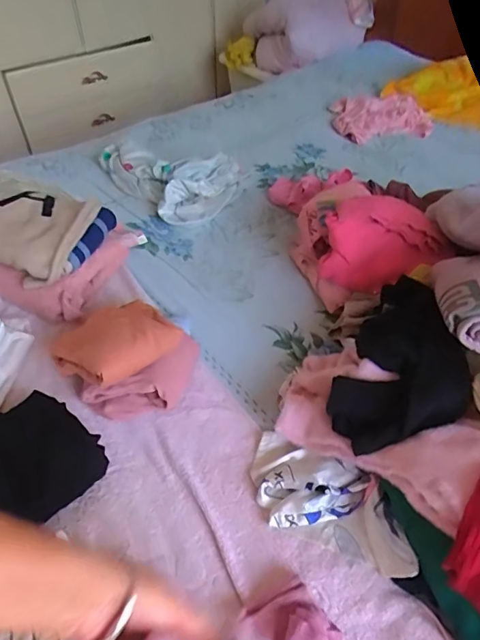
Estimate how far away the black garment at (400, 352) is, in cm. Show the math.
Endpoints: (383, 286), (436, 427)
Real size ≈ 23.3 cm
Size in the image = √((436 − 383)² + (427 − 286)²) = 151 px
Focal length ≈ 460 px
Distance from the camera = focal length × real size ÷ size in the image = 460 × 23.3 ÷ 151 = 71.0 cm
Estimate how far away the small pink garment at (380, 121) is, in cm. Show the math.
Endpoints: (331, 125), (427, 115)
Real size ≈ 34.5 cm
Size in the image = √((427 − 331)² + (125 − 115)²) = 97 px
Distance from the camera = focal length × real size ÷ size in the image = 460 × 34.5 ÷ 97 = 163.6 cm
